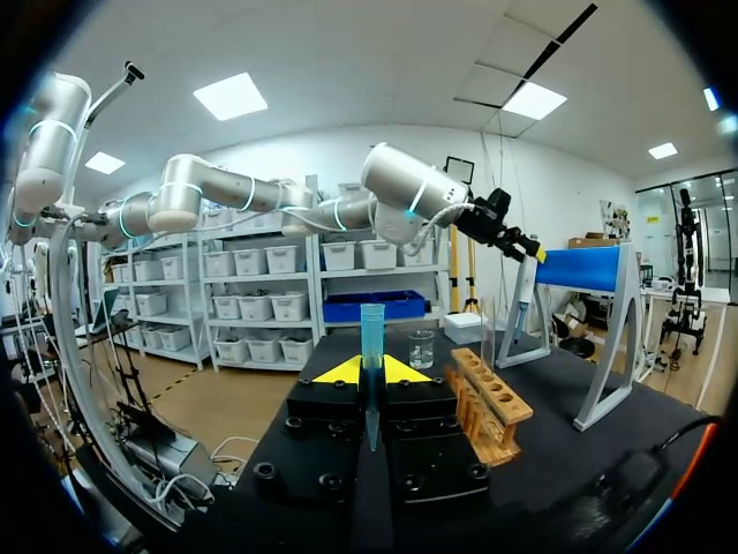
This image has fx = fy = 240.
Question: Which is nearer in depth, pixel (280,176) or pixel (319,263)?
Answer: pixel (319,263)

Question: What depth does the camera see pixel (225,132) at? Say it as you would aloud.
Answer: two hundred thirteen centimetres

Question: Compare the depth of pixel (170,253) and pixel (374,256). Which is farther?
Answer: pixel (170,253)

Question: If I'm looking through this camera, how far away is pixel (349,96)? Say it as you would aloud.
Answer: one hundred ninety-four centimetres

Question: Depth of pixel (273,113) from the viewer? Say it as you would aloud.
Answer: two hundred three centimetres

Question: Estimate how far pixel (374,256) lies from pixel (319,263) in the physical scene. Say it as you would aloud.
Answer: forty-nine centimetres

